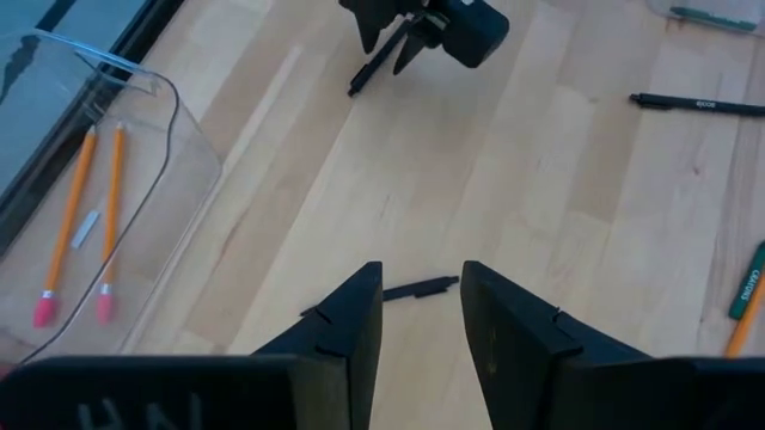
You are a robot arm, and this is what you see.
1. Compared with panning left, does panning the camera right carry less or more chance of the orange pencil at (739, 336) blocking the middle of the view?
more
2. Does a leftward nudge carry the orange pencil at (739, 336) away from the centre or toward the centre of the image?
toward the centre
